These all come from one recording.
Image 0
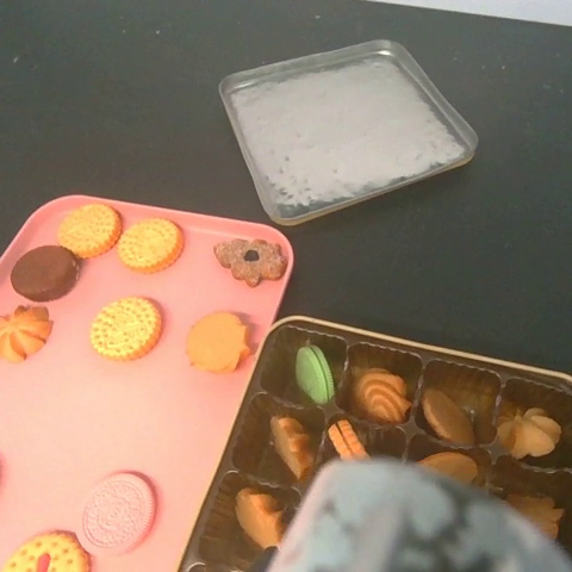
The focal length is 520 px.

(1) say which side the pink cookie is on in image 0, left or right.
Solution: left
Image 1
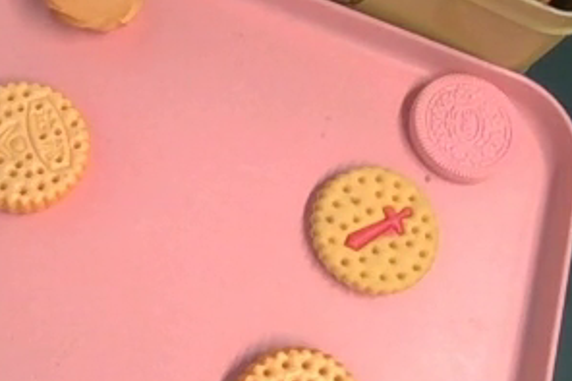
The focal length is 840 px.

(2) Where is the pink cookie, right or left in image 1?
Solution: right
